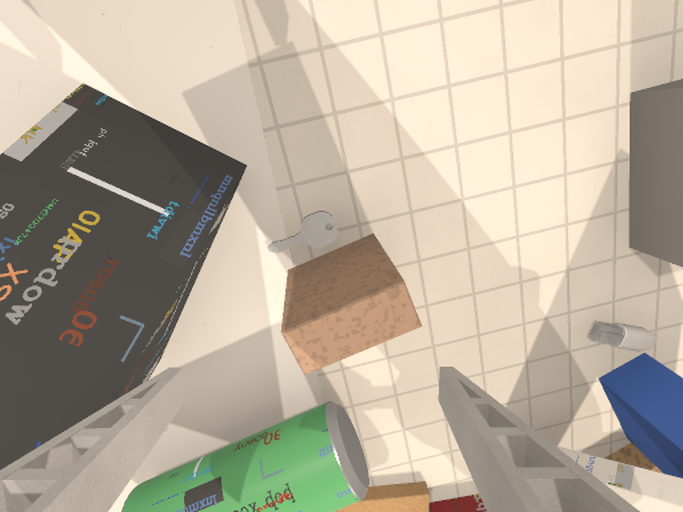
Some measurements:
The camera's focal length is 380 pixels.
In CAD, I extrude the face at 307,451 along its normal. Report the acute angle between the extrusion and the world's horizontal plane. approximately 34 degrees
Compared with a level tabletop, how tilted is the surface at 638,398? approximately 90 degrees
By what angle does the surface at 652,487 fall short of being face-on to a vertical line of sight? approximately 90 degrees
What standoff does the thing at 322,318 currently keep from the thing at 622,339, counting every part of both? approximately 137 millimeters
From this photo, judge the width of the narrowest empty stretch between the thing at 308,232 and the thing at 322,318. approximately 5 millimeters
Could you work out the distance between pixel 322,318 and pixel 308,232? approximately 67 millimeters
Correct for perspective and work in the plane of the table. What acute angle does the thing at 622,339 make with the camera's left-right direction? approximately 13 degrees
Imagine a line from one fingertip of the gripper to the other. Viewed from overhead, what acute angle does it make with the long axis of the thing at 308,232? approximately 20 degrees
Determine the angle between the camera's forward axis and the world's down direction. approximately 19 degrees
